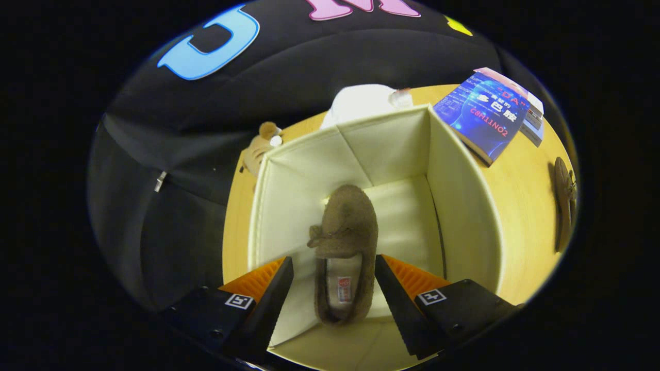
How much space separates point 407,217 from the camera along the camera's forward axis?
23.5 centimetres

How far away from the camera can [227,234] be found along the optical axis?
1.441 ft

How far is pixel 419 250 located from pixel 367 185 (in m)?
0.139

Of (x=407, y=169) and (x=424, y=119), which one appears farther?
(x=407, y=169)

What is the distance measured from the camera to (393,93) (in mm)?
204

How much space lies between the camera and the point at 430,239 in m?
0.204

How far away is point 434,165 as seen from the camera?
17.5 cm

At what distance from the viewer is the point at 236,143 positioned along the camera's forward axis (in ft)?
1.911

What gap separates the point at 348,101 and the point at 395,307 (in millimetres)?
288

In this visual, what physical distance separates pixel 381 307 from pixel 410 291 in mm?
170

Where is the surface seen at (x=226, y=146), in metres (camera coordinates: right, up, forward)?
(-0.453, 0.221, 0.579)

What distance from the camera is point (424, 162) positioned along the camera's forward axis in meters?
0.202

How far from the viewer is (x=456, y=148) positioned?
97mm

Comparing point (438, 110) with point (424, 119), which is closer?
point (424, 119)

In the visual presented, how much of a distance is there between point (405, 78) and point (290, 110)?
1.299ft

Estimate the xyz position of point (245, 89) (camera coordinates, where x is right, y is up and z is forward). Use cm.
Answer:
(-27.1, 35.9, 37.1)

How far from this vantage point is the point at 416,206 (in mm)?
234

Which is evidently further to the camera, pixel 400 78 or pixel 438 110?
pixel 400 78

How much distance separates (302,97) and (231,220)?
493 mm

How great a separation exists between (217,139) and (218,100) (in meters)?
0.216

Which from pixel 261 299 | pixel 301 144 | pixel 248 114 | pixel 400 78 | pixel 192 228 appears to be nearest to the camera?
pixel 261 299

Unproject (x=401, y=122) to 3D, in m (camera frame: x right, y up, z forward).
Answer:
(0.064, 0.076, 0.139)

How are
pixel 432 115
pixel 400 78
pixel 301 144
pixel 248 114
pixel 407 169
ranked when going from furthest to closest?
pixel 248 114, pixel 400 78, pixel 407 169, pixel 301 144, pixel 432 115
